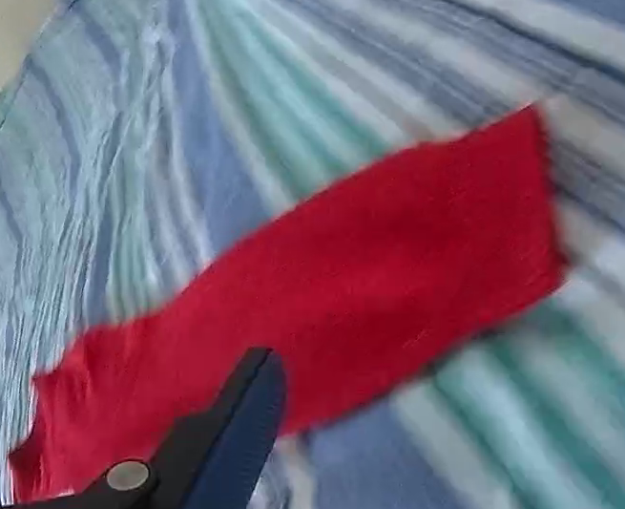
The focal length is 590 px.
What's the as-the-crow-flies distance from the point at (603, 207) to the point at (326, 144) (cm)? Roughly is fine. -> 17 cm
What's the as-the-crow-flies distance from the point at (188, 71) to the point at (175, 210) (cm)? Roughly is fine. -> 24 cm
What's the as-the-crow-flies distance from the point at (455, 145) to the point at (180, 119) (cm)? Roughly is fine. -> 41 cm
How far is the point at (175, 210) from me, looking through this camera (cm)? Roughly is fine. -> 47 cm
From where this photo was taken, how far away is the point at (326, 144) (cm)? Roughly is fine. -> 31 cm
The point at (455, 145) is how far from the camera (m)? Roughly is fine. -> 0.22 m
